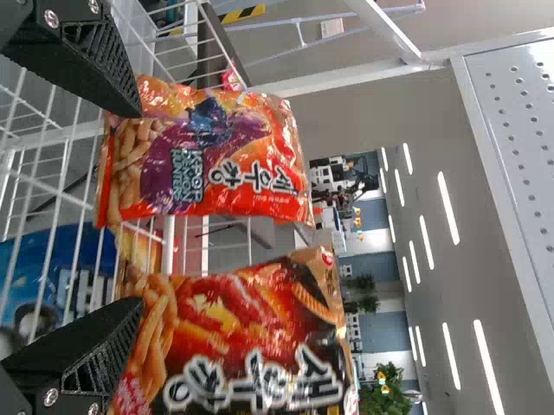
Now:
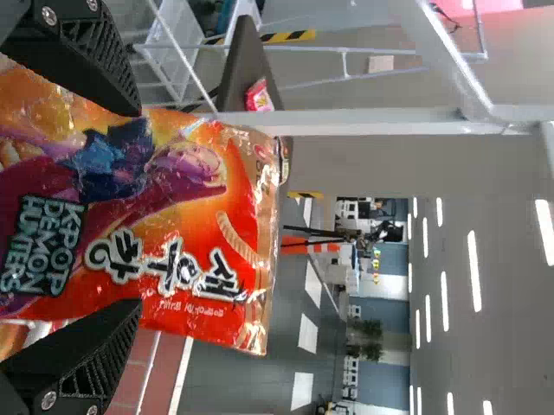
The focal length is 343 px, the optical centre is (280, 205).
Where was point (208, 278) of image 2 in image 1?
[277, 181]
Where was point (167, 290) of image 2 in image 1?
[257, 190]
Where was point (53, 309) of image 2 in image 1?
[200, 209]
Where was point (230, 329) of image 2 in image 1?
[294, 210]
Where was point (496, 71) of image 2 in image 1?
[436, 19]
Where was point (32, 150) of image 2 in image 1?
[169, 122]
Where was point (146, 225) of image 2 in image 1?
[239, 155]
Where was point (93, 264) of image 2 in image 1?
[216, 181]
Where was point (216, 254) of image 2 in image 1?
[278, 168]
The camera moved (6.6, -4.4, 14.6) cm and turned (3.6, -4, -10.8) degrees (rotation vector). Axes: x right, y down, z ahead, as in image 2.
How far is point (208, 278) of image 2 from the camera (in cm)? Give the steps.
Same point in image 1: (277, 181)
Lens distortion: small
Without the rotation = (277, 181) rotated by (-3.6, 4, 10.8) degrees = (303, 205)
Parallax in x = 303 - 208 = 95 px
Pixels from centre = 303 - 280 = 23 px
Depth = (focal length * move right - pixels from centre * move ahead) / parallax = (343 * 6.6 - 23 * 14.6) / 95 = (2263.8 - 335.8) / 95 = 1928 / 95 = 20.3 cm
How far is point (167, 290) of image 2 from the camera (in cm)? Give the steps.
Same point in image 1: (257, 190)
Lens distortion: small
Without the rotation = (257, 190) rotated by (-3.6, 4, 10.8) degrees = (282, 210)
Parallax in x = 282 - 167 = 115 px
Pixels from centre = 282 - 280 = 2 px
Depth = (focal length * move right - pixels from centre * move ahead) / parallax = (343 * 6.6 - 2 * 14.6) / 115 = (2263.8 - 29.2) / 115 = 2234.6 / 115 = 19.4 cm
